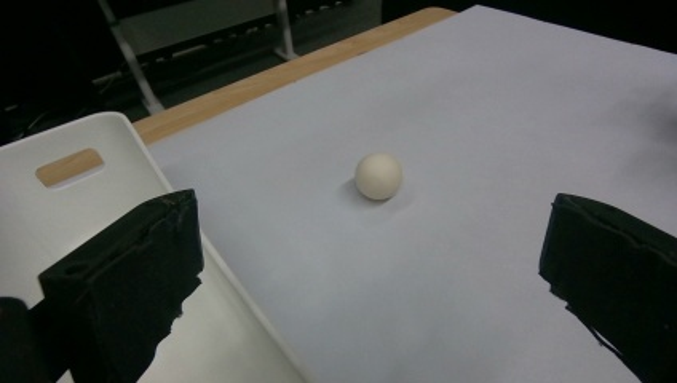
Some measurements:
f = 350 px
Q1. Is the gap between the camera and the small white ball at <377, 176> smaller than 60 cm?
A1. yes

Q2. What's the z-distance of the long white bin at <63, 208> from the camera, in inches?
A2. roughly 10.3 in

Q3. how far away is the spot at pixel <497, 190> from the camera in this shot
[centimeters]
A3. roughly 30.4 cm

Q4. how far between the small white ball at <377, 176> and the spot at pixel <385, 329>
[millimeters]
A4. roughly 116 mm

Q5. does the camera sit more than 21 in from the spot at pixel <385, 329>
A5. no

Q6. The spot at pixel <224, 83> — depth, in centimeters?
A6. roughly 189.5 cm

